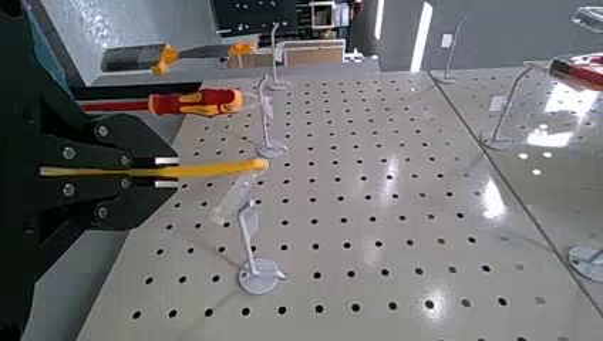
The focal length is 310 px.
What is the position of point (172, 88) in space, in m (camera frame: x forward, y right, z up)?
(0.550, -0.233, 0.151)

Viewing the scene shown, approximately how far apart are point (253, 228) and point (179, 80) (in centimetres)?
50.3

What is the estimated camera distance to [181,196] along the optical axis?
335mm

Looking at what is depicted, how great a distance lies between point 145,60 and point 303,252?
389 mm

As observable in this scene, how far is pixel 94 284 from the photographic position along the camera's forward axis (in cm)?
29.1

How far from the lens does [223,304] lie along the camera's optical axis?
0.245 metres

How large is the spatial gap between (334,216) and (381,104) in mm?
231

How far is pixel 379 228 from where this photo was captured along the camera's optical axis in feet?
0.965

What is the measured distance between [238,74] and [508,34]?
84.65 inches

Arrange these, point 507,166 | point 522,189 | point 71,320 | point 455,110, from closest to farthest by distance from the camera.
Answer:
point 71,320 < point 522,189 < point 507,166 < point 455,110

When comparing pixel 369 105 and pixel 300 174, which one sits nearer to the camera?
pixel 300 174

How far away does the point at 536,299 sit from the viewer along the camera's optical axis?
239mm

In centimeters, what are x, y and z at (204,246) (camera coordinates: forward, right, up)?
(28.7, -9.2, -6.9)

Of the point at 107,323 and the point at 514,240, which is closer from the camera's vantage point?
the point at 107,323

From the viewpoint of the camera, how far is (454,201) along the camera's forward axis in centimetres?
31.6

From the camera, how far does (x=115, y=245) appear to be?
0.323 metres

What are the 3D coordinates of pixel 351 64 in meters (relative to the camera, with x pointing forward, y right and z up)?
(0.648, 0.104, 0.228)

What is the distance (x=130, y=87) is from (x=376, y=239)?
0.509 meters

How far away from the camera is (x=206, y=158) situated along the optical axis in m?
0.383

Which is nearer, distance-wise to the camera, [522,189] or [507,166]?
[522,189]

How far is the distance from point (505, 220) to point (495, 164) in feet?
0.286

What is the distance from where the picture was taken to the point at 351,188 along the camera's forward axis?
0.335 m

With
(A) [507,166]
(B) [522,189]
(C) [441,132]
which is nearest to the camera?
(B) [522,189]
